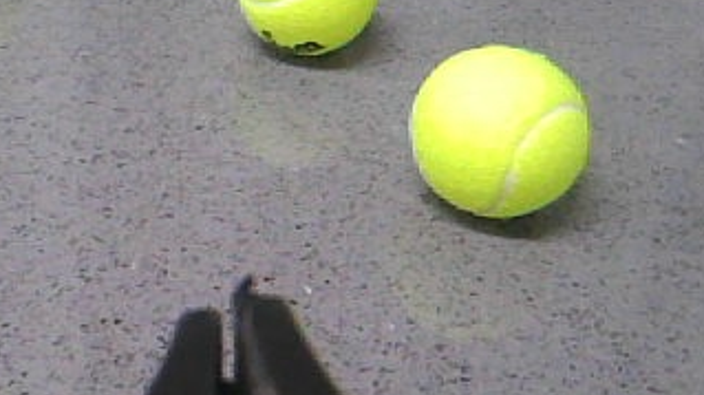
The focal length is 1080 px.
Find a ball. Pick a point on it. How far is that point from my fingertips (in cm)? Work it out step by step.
Where the fingertips would meet: pixel (244, 385), depth ≈ 11.7 cm
Ball: pixel (499, 122), depth ≈ 39.6 cm
Forward = object depth - fingertip depth = 39.6 - 11.7 = 27.9 cm
Right of the fingertips ≈ 10.0 cm
Down from the fingertips ≈ -1.9 cm
Distance = √(forward² + right² + down²) = √(27.9² + 10.0² + (-1.9)²) = 29.7 cm
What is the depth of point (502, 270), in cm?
40.1
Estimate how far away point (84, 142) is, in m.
0.457
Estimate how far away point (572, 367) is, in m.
0.361
